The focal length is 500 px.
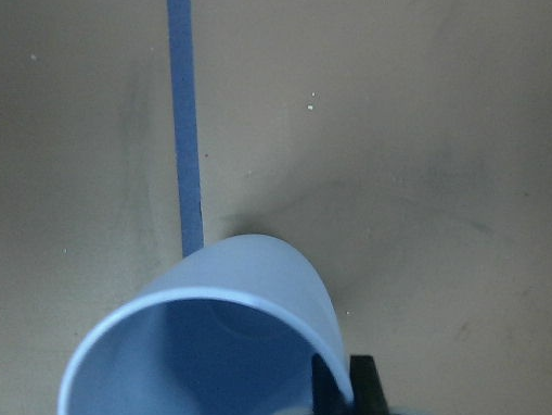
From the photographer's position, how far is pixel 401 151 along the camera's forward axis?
215mm

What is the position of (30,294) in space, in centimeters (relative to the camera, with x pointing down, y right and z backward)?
(4.2, -11.7, -24.8)

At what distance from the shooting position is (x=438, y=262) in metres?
0.223

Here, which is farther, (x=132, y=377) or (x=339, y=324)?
(x=339, y=324)

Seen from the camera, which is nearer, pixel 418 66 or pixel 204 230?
pixel 418 66

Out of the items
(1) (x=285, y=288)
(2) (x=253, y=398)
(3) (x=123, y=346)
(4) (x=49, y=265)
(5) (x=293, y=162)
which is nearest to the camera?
(1) (x=285, y=288)

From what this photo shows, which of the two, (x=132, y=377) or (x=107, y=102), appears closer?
(x=132, y=377)

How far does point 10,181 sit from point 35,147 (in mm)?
21

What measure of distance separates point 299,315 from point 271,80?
0.114m

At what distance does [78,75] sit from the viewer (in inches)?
8.84

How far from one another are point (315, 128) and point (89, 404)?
0.134m

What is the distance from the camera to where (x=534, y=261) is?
0.715ft

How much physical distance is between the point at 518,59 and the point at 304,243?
0.120m

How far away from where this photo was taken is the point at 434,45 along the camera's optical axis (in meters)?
0.205

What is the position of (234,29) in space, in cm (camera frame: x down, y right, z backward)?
(-7.5, -1.7, -21.3)

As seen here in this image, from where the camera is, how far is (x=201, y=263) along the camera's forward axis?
0.161m

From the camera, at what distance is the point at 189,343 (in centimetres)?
22.1

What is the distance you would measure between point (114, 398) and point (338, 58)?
154mm

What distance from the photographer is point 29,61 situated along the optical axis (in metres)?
0.226

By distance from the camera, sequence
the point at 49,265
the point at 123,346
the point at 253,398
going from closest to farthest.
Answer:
the point at 123,346, the point at 253,398, the point at 49,265

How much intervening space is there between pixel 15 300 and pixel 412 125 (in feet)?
0.665

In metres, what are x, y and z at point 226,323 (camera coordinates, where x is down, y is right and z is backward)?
(0.054, -0.023, -0.237)

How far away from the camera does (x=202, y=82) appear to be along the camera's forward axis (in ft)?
0.718
